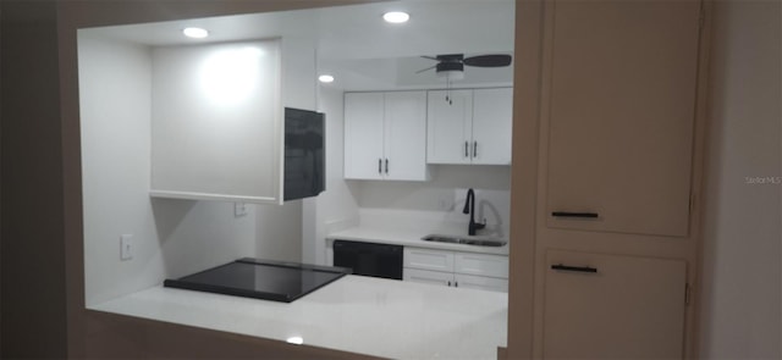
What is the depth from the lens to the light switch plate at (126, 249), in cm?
224.8
